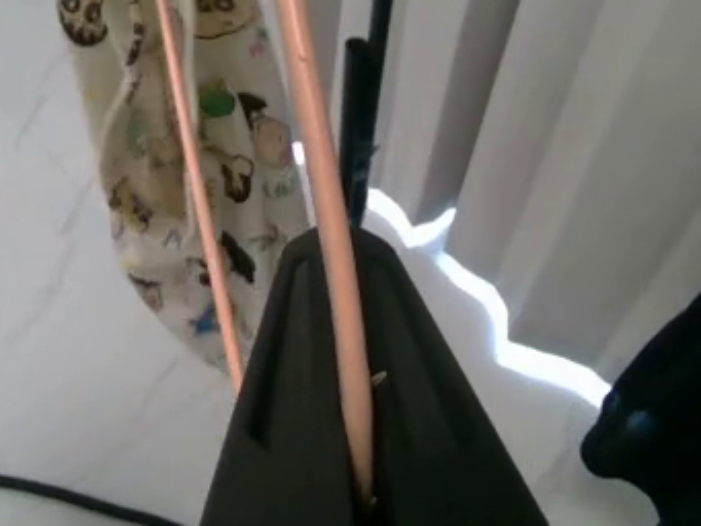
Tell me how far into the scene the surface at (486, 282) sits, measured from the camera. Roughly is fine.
~1.3 m

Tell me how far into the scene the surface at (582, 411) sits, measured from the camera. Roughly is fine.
~1.3 m

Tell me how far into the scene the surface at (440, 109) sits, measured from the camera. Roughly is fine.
~1.2 m

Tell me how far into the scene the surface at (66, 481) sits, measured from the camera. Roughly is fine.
~1.1 m

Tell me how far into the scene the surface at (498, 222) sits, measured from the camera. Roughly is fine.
~1.3 m

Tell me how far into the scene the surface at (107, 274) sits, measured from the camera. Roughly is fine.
~1.4 m

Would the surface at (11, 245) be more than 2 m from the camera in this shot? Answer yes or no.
no

